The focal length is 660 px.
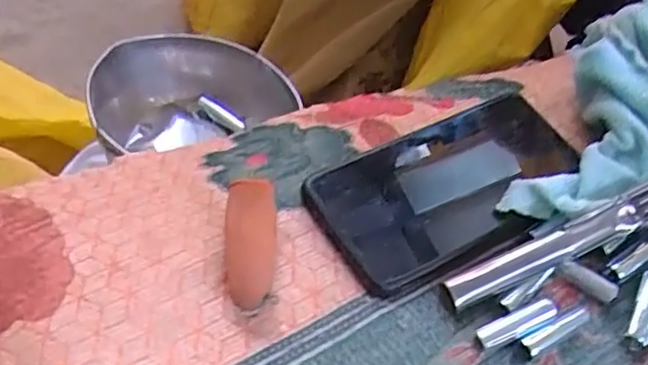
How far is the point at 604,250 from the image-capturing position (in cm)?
35.6

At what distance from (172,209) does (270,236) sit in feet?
0.181

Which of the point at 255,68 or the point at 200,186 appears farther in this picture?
the point at 255,68

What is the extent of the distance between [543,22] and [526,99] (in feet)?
0.868

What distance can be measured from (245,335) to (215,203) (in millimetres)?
77

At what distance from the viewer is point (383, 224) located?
334mm

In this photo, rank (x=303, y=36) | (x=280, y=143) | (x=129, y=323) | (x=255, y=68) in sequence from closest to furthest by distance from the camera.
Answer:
1. (x=129, y=323)
2. (x=280, y=143)
3. (x=255, y=68)
4. (x=303, y=36)

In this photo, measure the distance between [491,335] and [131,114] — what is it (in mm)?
310

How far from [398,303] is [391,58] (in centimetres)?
56.8

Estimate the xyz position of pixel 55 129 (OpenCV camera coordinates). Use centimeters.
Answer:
(-28.0, -5.6, 69.3)

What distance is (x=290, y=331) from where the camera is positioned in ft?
0.992

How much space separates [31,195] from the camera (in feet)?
1.123

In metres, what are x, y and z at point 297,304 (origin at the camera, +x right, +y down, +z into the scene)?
(-0.012, 0.057, 0.313)

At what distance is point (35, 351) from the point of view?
279 mm

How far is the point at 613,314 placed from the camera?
34.4 centimetres

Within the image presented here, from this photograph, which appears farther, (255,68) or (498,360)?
(255,68)

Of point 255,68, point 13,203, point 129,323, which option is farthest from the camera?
point 255,68

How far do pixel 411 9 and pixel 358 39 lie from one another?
7.7cm

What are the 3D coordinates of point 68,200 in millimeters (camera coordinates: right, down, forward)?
(-131, 9, 340)

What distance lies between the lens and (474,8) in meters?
0.724

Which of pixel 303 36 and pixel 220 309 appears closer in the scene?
pixel 220 309

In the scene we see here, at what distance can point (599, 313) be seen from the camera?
0.343 metres

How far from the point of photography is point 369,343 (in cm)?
30.4
